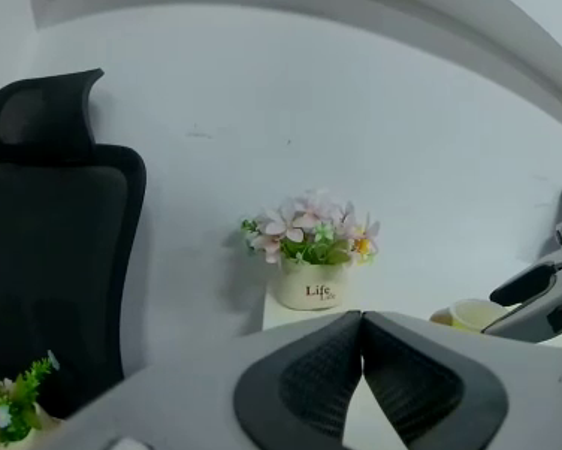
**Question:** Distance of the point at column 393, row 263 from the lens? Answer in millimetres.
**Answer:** about 483 mm

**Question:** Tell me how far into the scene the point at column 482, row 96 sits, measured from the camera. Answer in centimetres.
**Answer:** about 38.7 cm

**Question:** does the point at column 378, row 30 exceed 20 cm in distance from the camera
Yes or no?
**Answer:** yes

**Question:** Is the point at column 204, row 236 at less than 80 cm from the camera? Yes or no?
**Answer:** yes

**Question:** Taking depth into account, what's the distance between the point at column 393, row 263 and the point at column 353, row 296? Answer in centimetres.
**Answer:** about 15.4 cm

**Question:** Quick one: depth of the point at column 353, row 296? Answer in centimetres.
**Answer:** about 40.8 cm

